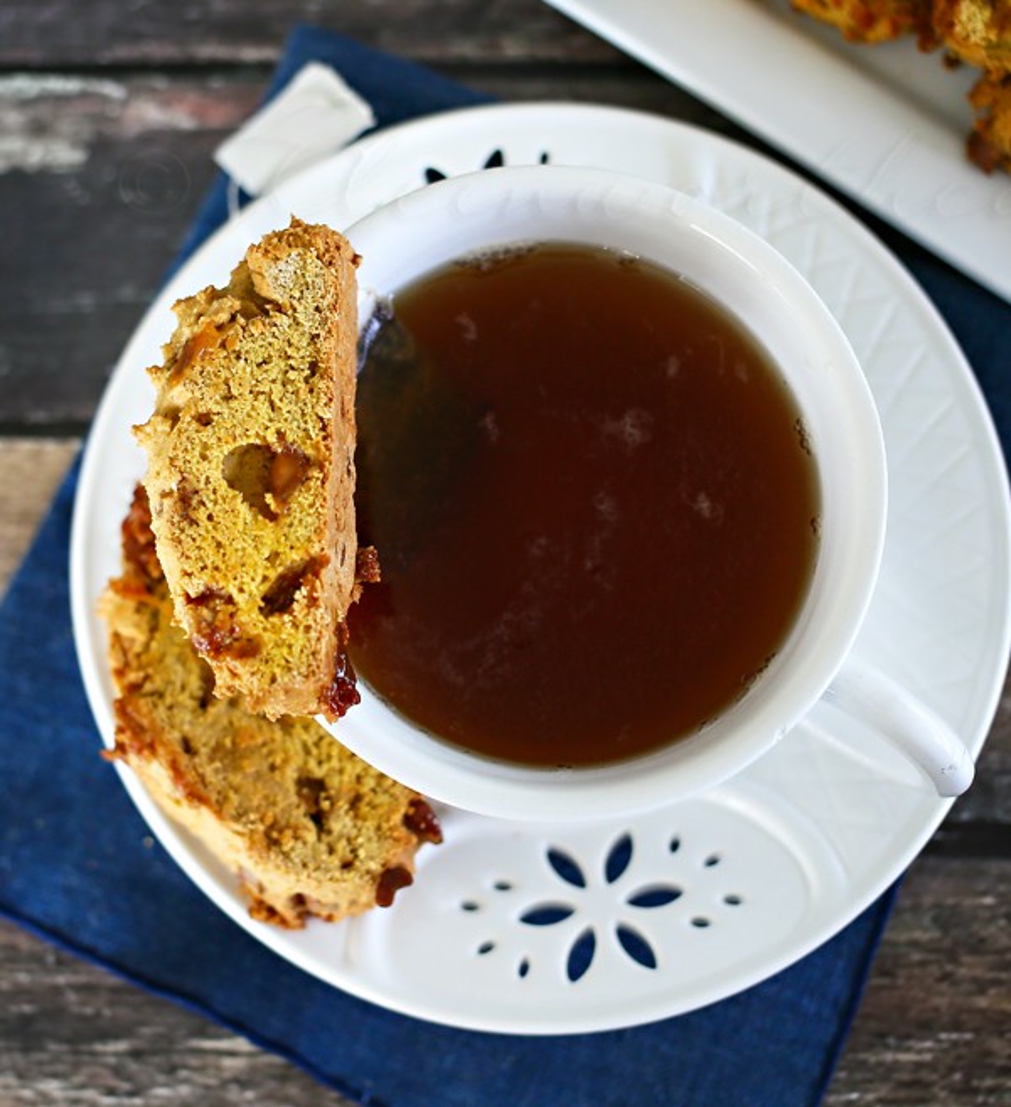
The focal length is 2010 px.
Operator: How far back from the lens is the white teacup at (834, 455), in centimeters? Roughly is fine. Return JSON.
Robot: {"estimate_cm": 30}
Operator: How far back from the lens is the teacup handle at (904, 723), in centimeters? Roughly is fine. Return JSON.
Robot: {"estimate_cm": 29}
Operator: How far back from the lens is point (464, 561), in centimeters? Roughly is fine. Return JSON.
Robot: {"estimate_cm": 31}
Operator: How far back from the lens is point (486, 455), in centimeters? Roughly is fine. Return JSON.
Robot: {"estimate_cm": 32}
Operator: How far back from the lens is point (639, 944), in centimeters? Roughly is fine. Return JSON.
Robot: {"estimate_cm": 35}
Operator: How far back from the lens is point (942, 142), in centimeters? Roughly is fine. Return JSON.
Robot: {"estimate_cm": 36}
